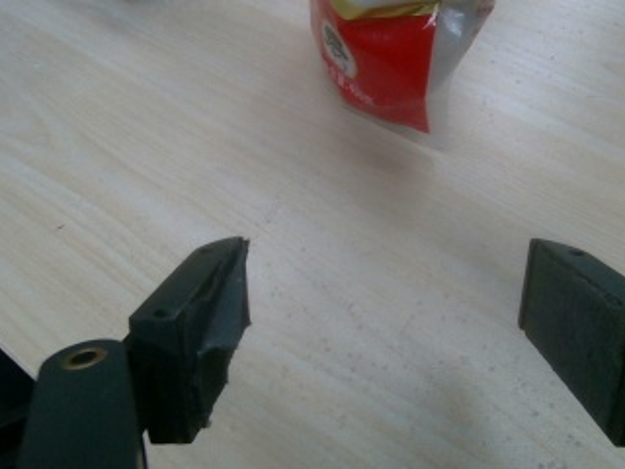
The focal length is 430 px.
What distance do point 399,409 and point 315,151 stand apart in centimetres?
10.6

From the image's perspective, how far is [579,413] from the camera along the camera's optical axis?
0.12m

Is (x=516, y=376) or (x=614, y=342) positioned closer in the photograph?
(x=614, y=342)

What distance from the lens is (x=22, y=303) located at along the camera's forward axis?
0.15 meters

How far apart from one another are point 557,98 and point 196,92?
171 mm

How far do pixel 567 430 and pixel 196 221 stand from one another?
0.467ft

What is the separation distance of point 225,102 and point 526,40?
16.0 centimetres

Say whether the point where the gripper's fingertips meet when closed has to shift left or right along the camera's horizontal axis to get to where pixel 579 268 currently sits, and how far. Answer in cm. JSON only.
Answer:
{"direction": "right", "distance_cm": 3.3}

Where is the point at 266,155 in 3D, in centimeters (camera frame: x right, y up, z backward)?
(-1.9, 3.3, -18.0)

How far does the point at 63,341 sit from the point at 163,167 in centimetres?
7.5

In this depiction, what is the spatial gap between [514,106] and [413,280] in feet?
0.35

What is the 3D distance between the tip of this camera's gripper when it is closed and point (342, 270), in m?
0.04

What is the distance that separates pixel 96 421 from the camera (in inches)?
2.16

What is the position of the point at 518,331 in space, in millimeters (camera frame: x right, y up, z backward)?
(69, -32, -136)

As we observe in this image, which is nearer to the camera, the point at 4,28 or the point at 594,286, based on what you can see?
the point at 594,286

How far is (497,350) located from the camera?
0.13m

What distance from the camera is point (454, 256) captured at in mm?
152

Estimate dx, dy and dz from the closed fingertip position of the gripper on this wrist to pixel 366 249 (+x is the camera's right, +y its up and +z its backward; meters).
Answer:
(0.002, 0.001, -0.044)

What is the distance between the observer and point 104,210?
17.0 cm

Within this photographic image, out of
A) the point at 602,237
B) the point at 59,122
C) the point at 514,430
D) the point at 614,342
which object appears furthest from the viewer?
the point at 59,122

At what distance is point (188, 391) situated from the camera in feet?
0.23

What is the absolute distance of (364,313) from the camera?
0.468 feet

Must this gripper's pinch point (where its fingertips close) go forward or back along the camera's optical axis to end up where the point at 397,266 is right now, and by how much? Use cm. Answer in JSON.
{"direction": "forward", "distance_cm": 4.0}

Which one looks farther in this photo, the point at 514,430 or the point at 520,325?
the point at 514,430

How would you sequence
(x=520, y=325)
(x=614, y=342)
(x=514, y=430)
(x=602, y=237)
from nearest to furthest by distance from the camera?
(x=614, y=342)
(x=520, y=325)
(x=514, y=430)
(x=602, y=237)

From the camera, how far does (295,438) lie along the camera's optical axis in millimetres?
124

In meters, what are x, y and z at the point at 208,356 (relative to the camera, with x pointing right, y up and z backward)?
(-0.018, -0.021, -0.075)
